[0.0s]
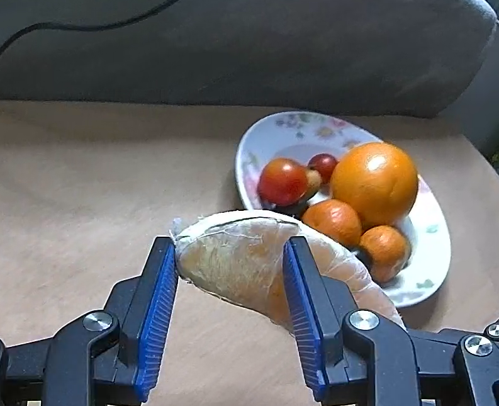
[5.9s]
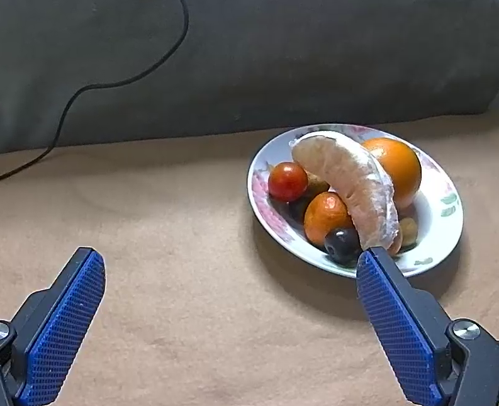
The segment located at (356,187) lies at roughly 254mm from the camera.
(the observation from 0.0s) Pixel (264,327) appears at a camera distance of 210mm.
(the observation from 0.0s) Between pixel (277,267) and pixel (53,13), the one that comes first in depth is pixel (277,267).
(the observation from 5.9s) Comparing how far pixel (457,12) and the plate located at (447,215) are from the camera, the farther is pixel (457,12).
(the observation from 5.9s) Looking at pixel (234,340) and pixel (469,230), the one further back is pixel (469,230).
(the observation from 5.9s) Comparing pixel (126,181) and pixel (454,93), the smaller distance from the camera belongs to pixel (126,181).
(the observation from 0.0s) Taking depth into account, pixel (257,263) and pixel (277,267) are 7mm apart.
